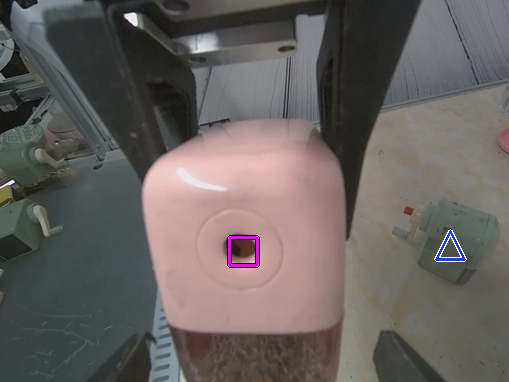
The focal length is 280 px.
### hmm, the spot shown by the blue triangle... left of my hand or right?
right

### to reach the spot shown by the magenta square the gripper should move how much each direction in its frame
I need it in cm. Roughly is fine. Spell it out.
left by one centimetre, then up by four centimetres, then back by one centimetre

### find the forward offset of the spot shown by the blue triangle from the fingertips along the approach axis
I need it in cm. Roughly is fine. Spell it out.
nineteen centimetres

